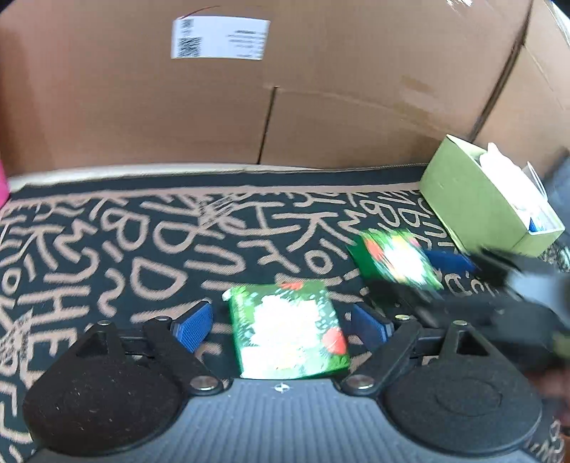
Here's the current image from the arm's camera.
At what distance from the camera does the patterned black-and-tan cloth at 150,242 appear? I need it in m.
0.175

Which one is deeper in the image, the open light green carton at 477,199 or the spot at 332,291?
open light green carton at 477,199

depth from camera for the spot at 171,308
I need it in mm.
147

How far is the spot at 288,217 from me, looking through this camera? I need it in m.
0.226

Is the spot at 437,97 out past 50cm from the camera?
no

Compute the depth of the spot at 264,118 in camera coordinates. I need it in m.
0.273

